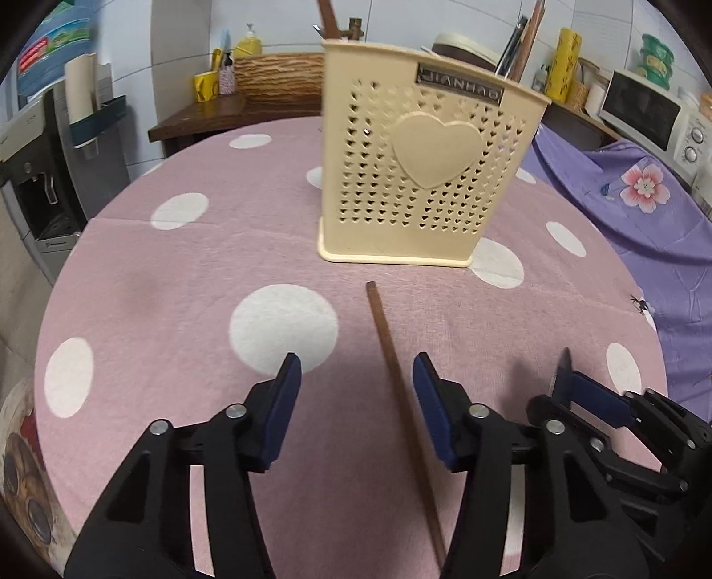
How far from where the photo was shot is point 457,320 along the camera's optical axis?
185mm

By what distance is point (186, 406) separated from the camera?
0.124 meters

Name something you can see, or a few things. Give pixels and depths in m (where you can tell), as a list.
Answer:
- single brown chopstick (401,401): 0.144 m
- microwave (654,120)
- purple flowered cloth (645,214)
- cream perforated utensil holder (425,178): 0.158 m

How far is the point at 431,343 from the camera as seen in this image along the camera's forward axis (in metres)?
0.171

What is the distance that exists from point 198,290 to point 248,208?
4.15 inches

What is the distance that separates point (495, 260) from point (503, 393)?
0.132 meters

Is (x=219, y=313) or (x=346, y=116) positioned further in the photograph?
(x=219, y=313)

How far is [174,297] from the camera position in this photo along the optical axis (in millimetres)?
171

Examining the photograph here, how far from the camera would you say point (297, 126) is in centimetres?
42.8

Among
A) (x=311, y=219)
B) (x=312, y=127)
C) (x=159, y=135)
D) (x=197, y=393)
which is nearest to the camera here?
(x=197, y=393)

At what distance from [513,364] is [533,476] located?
125 mm

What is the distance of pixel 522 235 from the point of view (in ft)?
0.896

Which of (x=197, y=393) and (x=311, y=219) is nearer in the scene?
(x=197, y=393)

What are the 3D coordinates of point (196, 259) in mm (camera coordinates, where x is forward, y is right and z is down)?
(197, -130, -23)

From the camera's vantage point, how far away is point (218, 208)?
0.804 feet

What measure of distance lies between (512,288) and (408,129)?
0.162 m

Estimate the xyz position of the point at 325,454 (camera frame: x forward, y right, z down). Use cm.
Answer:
(12.1, -1.6, 8.5)

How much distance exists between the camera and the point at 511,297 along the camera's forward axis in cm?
20.6
